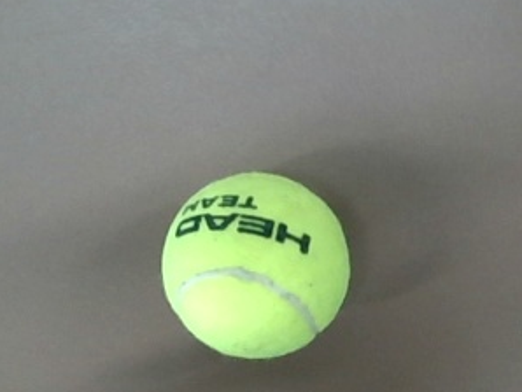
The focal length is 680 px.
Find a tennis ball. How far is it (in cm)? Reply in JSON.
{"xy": [256, 265], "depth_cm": 21.6}
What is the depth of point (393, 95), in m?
0.259
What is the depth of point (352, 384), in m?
0.284
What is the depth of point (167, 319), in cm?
27.6
